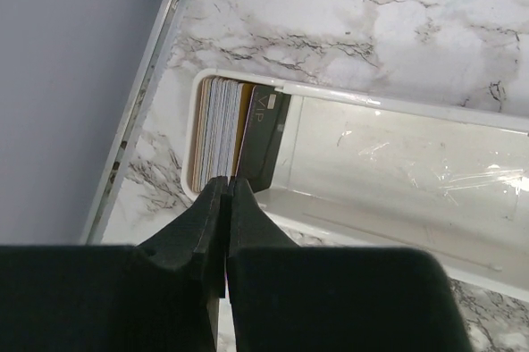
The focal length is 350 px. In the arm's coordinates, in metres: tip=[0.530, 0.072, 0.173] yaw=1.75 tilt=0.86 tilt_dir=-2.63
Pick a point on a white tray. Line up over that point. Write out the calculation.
White tray: pixel (374, 171)
Spot straight below the gripper: (302, 152)
Offset right in the picture ≈ 0.057 m
Offset up in the picture ≈ -0.013 m
Picture right, in the arm's axes = (cos(yaw), sin(yaw)) = (cos(1.75), sin(1.75)) = (-0.178, 0.984)
Picture up, in the arm's axes = (-sin(yaw), cos(yaw)) = (-0.984, -0.178)
Move = offset right × picture right + offset up × picture up = 0.057 × (-0.178, 0.984) + (-0.013) × (-0.984, -0.178) = (0.003, 0.058) m
New position = tip + move = (0.530, 0.072) + (0.003, 0.058) = (0.533, 0.130) m
Length of the move = √(0.003² + 0.058²) = 0.058 m
Lined up before moving (within 0.02 m)? 0.058 ≥ 0.02, so no
